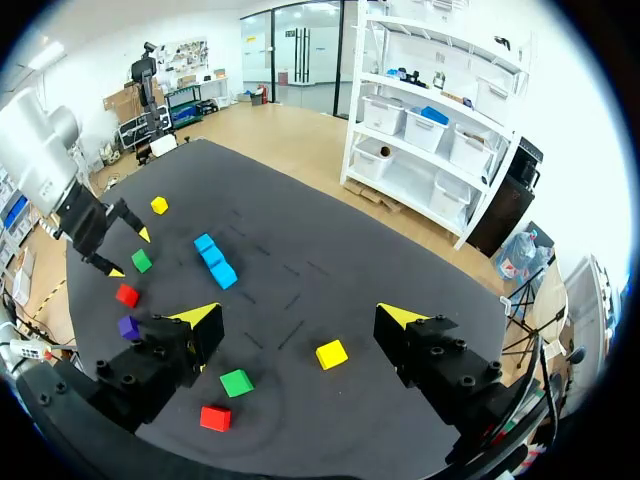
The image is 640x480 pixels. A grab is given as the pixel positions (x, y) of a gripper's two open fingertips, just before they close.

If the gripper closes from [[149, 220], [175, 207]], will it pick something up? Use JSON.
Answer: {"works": false, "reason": "misses"}

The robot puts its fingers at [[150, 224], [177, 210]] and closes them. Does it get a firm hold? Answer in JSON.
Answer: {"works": false, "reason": "misses"}

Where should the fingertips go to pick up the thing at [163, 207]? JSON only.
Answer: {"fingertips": [[150, 215], [171, 201]]}

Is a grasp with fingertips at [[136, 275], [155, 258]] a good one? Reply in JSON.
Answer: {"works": true}

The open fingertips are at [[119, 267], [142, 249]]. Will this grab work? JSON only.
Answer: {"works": false, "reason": "misses"}

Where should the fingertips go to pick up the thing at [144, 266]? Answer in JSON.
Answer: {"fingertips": [[132, 276], [156, 252]]}

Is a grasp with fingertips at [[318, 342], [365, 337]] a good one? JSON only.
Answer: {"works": false, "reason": "slips"}

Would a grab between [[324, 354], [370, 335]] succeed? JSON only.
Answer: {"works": false, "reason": "finger_hits_object"}

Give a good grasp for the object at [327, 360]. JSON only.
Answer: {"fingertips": [[312, 364], [347, 348]]}

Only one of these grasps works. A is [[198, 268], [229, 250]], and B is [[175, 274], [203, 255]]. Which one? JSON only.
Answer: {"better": "A", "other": "finger_hits_object"}

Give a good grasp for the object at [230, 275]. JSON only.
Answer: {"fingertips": [[204, 270], [228, 255]]}

